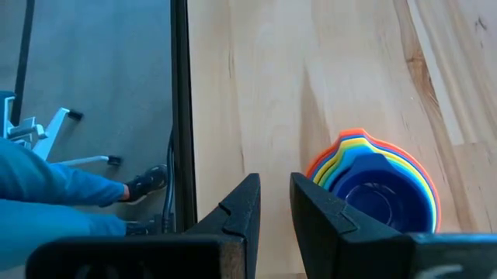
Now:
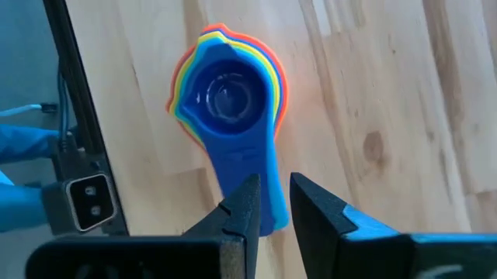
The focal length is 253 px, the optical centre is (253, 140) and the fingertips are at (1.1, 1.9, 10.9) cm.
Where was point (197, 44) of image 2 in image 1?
[339, 148]
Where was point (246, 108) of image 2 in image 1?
[390, 220]
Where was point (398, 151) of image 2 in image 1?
out of view
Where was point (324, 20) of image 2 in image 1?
[455, 130]
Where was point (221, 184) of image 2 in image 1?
out of view
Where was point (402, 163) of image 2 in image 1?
out of view
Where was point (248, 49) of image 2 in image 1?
[397, 159]
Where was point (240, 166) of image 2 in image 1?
out of view
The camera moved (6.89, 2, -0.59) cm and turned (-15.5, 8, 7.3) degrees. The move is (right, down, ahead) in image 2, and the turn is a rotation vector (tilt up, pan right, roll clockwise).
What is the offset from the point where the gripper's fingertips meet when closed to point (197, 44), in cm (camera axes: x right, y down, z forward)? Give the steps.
Same point in image 1: (339, 148)
Lens distortion: small
With the camera's turn undone = (339, 148) rotated by (15.5, -8, -7.3) degrees = (299, 71)
Disparity in x = 299 - 197 = 102 px
Pixels from centre = 299 - 253 = 46 px
Depth = (focal length * move right - pixels from centre * move ahead) / disparity = (253 * 6.89 - 46 * (-0.59)) / 102 = (1743.17 - (-27.14)) / 102 = 1770.31 / 102 = 17.4 cm
Right of the camera = (x - centre x) * depth / focal length = (197 - 253) * 17.4 / 253 = -3.9 cm
Down from the camera = (y - centre y) * depth / focal length = (44 - 140) * 17.4 / 253 = -6.6 cm
Offset = (right, down, depth) - fingertips = (-3.9, -6.6, 17.4) - (1.1, 1.9, 10.9) = (-5.0, -8.5, 6.5) cm
Is that point where the fingertips would close? no
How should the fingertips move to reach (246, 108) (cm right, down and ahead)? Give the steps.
Same point in image 1: (390, 220)
Lens distortion: small
With the camera's turn undone = (390, 220) rotated by (15.5, -8, -7.3) degrees = (347, 133)
Disparity in x = 347 - 246 = 101 px
Pixels from centre = 347 - 253 = 94 px
Depth = (focal length * move right - pixels from centre * move ahead) / disparity = (253 * 6.89 - 94 * (-0.59)) / 101 = (1743.17 - (-55.46)) / 101 = 1798.63 / 101 = 17.8 cm
Right of the camera = (x - centre x) * depth / focal length = (246 - 253) * 17.8 / 253 = -0.5 cm
Down from the camera = (y - centre y) * depth / focal length = (108 - 140) * 17.8 / 253 = -2.3 cm
Offset = (right, down, depth) - fingertips = (-0.5, -2.3, 17.8) - (1.1, 1.9, 10.9) = (-1.6, -4.2, 6.9) cm
Is that point where the fingertips would close? no
